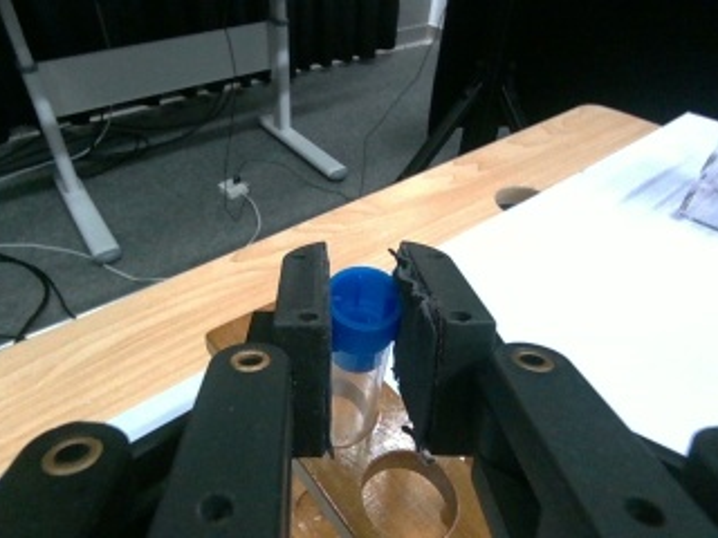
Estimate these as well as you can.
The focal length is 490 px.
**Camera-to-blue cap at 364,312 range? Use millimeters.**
93

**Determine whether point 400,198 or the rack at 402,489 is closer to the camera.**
rack at 402,489

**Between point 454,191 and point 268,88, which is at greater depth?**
point 268,88

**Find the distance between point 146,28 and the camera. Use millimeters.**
1689

